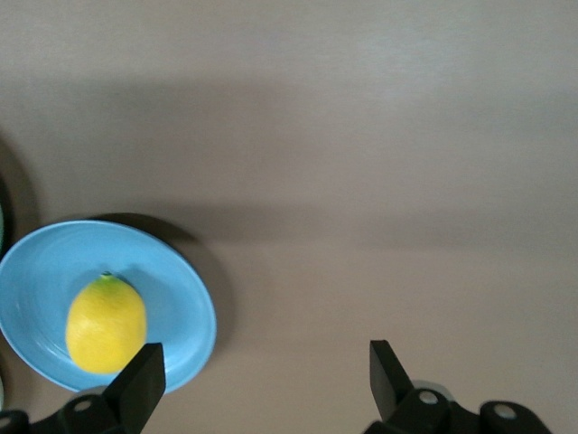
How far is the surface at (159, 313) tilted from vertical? ~87 deg.
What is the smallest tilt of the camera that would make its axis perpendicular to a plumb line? ~69 deg.
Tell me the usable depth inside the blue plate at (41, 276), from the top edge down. ~0.018 metres.
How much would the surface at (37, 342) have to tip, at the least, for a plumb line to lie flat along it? ~71 deg.
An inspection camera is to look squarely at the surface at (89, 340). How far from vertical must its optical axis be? ~8 deg.
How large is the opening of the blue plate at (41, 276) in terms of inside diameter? ~0.184 metres.
